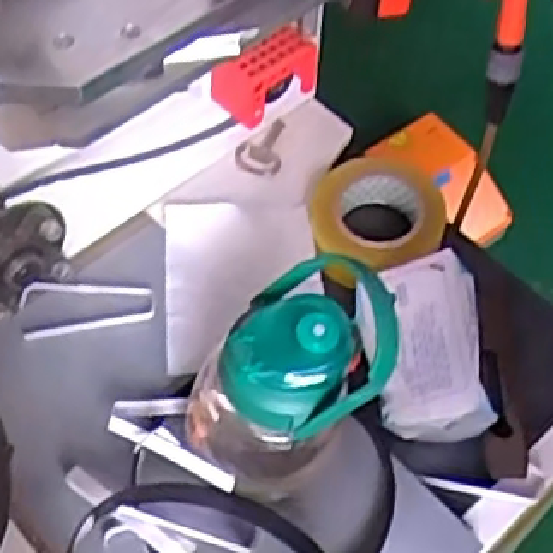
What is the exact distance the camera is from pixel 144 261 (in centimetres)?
88.0

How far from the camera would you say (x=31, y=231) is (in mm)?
803

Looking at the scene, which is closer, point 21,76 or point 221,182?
point 21,76

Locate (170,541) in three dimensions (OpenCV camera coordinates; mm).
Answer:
(-77, 191, 713)

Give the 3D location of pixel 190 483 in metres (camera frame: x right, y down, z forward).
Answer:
(-0.066, 0.157, 0.749)

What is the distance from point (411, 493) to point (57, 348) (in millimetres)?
324

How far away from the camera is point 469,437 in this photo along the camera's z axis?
0.820 m

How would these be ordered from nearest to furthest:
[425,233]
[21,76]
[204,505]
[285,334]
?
[21,76] < [285,334] < [204,505] < [425,233]

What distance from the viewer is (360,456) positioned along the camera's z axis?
32.27 inches

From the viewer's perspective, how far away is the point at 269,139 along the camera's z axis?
1.015 metres

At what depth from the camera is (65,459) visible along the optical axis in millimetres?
781

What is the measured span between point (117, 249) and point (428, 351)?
30.0cm

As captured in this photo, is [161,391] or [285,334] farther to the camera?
[161,391]

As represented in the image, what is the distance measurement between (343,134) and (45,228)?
39.3 cm

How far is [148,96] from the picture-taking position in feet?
2.097

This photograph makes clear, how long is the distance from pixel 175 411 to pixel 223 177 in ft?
0.916

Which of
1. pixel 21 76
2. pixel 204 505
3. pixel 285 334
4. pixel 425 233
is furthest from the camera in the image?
pixel 425 233

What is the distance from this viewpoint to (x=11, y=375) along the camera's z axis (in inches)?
32.69

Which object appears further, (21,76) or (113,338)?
(113,338)

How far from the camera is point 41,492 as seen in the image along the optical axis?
0.805 m

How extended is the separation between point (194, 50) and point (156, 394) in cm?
32.0

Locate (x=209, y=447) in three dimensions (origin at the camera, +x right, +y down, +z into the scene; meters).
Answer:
(-0.050, 0.127, 0.728)

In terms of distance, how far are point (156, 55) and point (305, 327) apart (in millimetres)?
203
